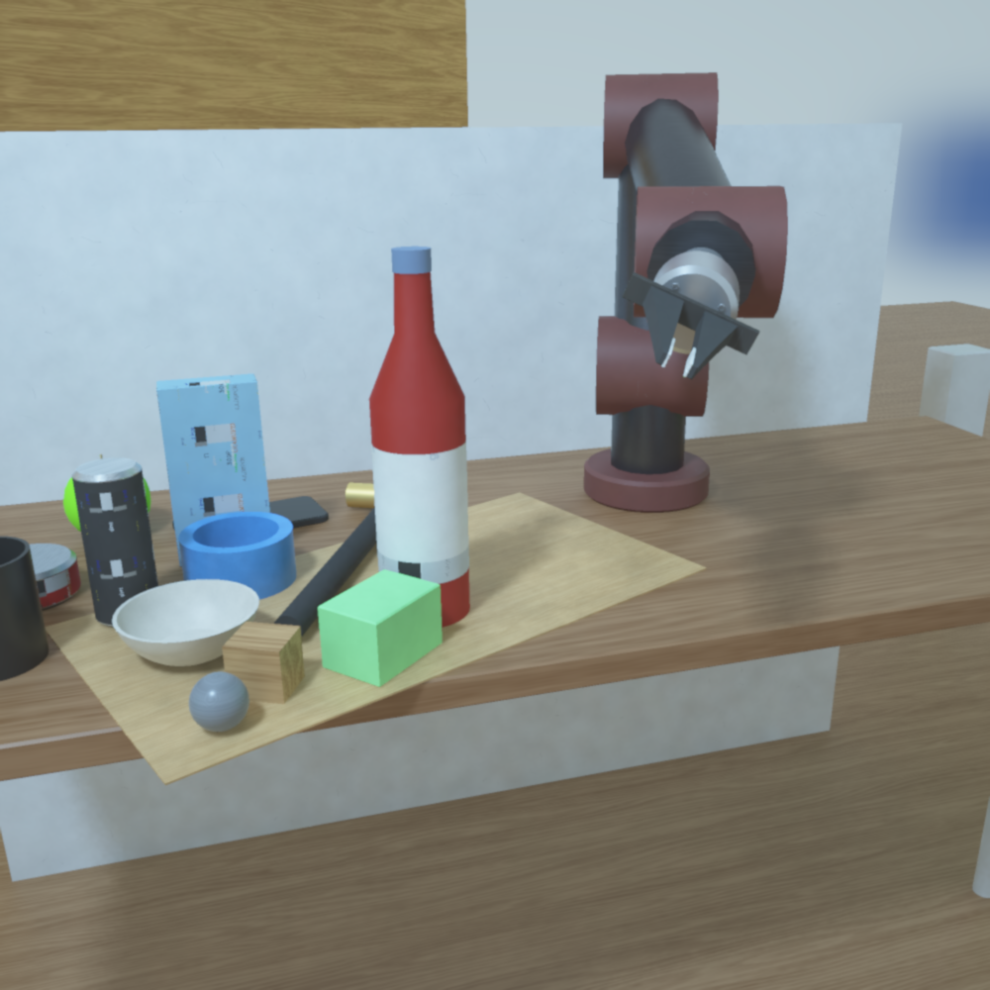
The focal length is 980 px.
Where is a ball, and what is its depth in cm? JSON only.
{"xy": [219, 701], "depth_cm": 64.9}
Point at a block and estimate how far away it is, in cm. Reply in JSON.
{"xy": [266, 660], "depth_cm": 69.1}
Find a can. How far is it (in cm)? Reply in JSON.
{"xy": [114, 533], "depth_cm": 78.3}
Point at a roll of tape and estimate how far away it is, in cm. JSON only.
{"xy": [246, 562], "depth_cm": 84.6}
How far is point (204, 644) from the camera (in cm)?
72.4
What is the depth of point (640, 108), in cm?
100.7
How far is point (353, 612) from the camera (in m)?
0.72
